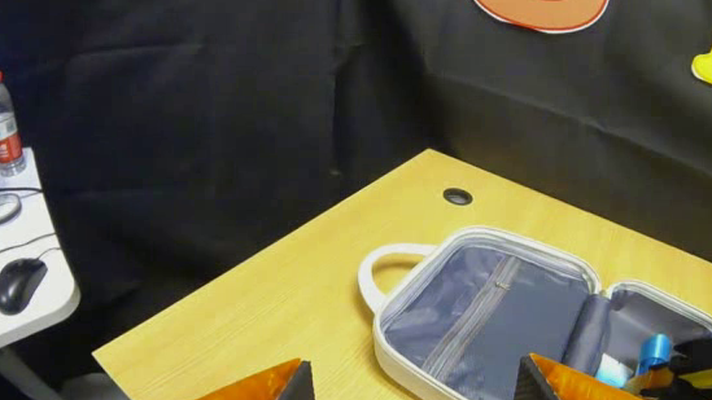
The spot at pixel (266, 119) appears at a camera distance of 846 mm.
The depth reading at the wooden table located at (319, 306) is 441 mm.
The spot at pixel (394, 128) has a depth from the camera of 888 mm.
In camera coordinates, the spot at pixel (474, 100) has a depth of 743 mm.
